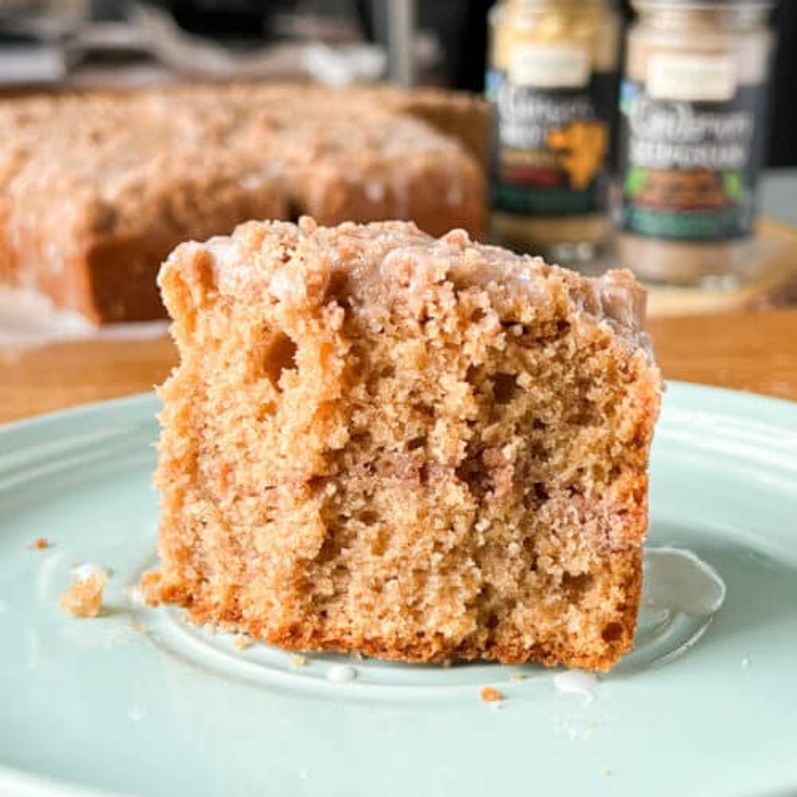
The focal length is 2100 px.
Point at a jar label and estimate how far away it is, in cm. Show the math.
Pixel: (689, 163)
Edge pixels: (671, 239), (718, 72)
Span in pixels = sqrt((718 - 671)^2 + (239 - 72)^2) = 173 px
Actual span ≈ 4.7 cm
Distance = focal length * actual span / span in pixels = 2100 * 4.7 / 173 = 57.1 cm
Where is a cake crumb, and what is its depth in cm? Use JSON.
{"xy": [85, 592], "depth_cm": 32.5}
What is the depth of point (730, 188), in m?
0.571
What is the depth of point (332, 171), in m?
0.589
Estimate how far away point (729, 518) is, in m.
0.355
